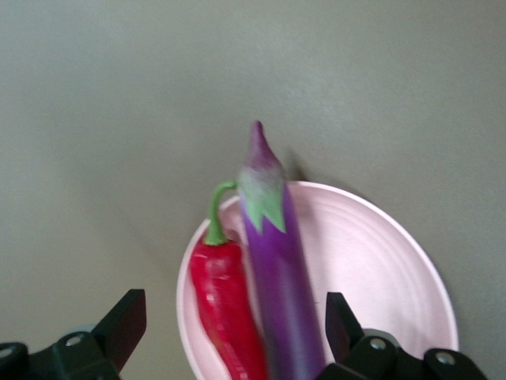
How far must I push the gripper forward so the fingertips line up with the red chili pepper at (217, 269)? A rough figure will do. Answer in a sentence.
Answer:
Counting only the direction the gripper points, the red chili pepper at (217, 269) is ahead of the jaw tips by 6cm.
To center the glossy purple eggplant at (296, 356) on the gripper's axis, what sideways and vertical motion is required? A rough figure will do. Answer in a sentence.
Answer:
The in-plane displacement from the gripper axis to the glossy purple eggplant at (296, 356) amounts to 4cm right and 4cm down.
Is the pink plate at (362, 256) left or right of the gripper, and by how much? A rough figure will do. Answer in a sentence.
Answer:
The left-right offset of the pink plate at (362, 256) with respect to the end effector is 9cm right.
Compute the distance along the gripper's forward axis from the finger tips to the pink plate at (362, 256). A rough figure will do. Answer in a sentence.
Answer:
Only counting the approach direction, the pink plate at (362, 256) is forward of the fingertip plane by 5cm.
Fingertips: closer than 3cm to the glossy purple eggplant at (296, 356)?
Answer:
no
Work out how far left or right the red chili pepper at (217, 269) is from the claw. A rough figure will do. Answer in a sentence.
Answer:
For the fingers to line up with the red chili pepper at (217, 269), the hand should shift 2cm left.
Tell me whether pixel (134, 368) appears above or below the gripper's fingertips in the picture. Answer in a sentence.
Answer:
Pixel (134, 368) appears below the gripper's fingertips in the picture.
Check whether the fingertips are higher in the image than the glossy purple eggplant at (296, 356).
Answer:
Yes.
